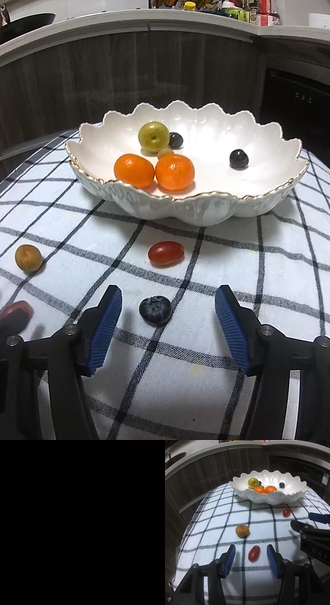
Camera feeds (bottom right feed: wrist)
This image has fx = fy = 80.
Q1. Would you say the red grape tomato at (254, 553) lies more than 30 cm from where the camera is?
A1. nope

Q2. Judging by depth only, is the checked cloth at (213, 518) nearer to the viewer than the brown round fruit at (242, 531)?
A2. nope

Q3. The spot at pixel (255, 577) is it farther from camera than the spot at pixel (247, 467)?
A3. nope

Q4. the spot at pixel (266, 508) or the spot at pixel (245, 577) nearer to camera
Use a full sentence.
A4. When the spot at pixel (266, 508) and the spot at pixel (245, 577) are compared by distance to the camera, the closer is the spot at pixel (245, 577).

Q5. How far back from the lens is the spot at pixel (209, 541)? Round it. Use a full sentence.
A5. The camera sees the spot at pixel (209, 541) at a depth of 17 cm.

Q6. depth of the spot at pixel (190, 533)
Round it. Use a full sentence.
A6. The spot at pixel (190, 533) sits 19 cm from the camera.

